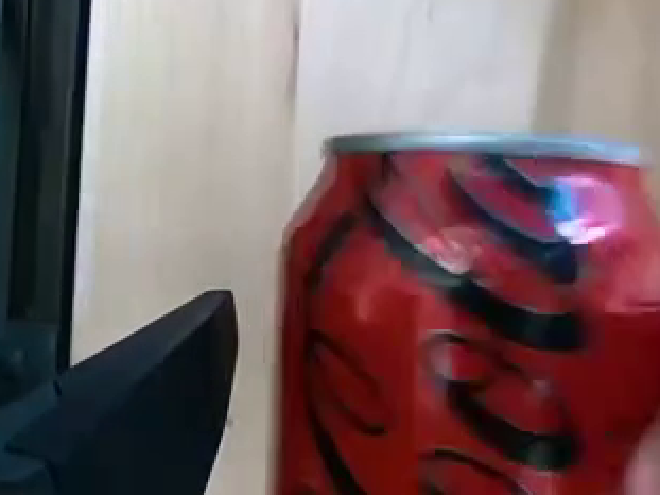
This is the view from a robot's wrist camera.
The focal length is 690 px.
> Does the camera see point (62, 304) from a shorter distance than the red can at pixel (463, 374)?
no
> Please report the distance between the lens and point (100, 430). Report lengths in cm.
7.1 centimetres
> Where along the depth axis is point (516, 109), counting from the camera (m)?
0.142 metres
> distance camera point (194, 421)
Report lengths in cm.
9.2 centimetres
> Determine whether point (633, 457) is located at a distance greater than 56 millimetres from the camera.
yes
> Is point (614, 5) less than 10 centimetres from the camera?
no
